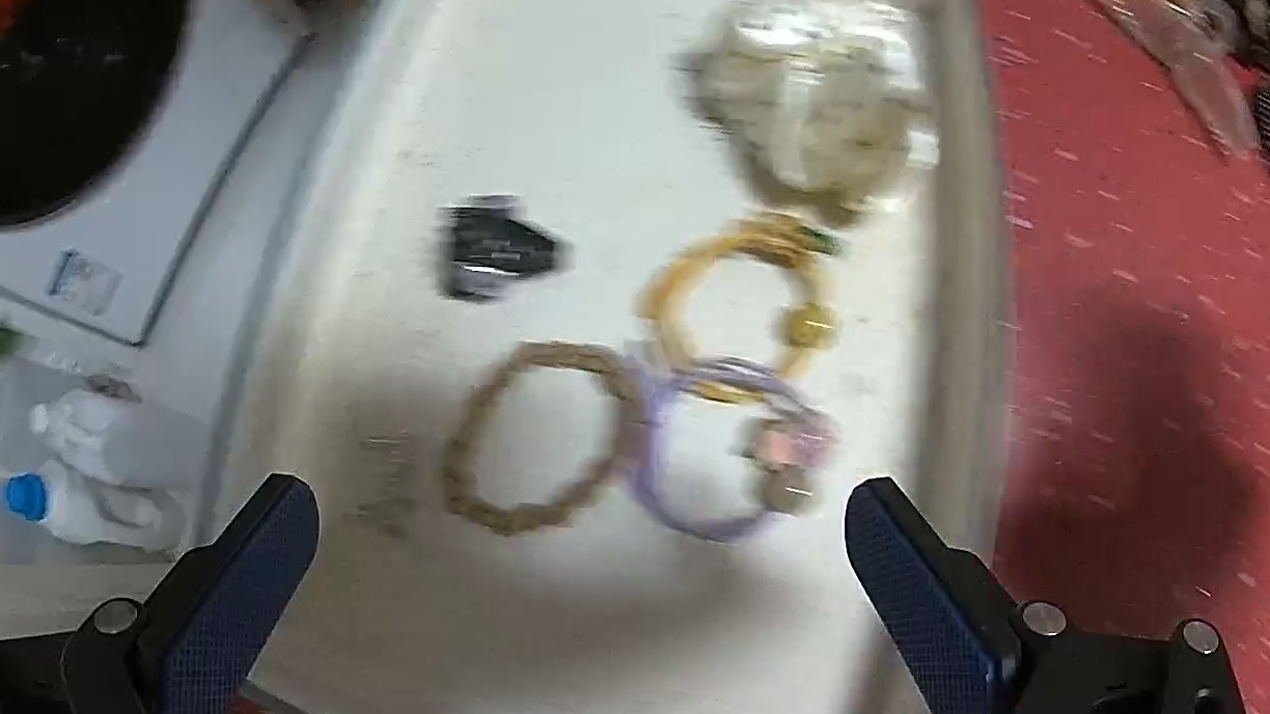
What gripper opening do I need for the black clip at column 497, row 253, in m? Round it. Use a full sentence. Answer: The real-world width of the black clip at column 497, row 253 is close to 0.04 m.
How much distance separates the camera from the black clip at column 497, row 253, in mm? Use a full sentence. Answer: In camera coordinates, the black clip at column 497, row 253 has a depth of 178 mm.
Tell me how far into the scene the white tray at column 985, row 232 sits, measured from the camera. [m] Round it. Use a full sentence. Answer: From where the picture was taken, the white tray at column 985, row 232 is about 0.16 m away.
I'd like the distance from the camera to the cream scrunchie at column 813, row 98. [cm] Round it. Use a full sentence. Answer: The camera is separated from the cream scrunchie at column 813, row 98 by 16 cm.
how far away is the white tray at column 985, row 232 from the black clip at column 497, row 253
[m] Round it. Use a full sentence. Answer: Measured in 3D, the distance from the black clip at column 497, row 253 to the white tray at column 985, row 232 is 0.14 m.
